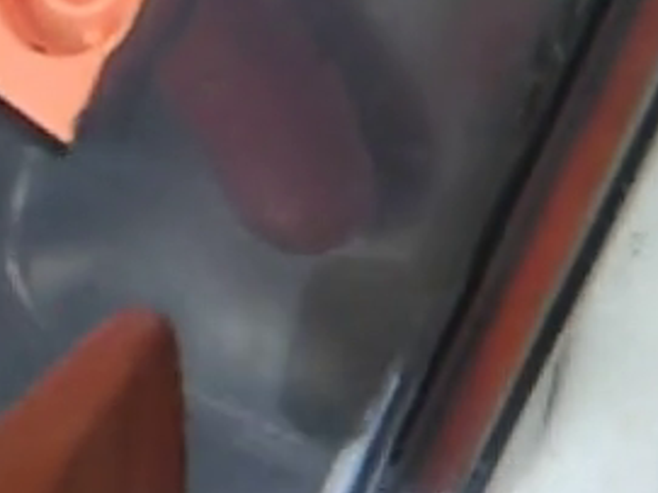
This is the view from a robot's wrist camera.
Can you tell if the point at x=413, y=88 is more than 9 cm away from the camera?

yes

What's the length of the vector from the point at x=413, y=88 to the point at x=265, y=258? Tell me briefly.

roughly 4.4 cm

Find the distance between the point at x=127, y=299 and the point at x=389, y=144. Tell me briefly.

My estimate is 6.7 cm.

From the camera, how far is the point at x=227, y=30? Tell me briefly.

About 21.4 cm from the camera.

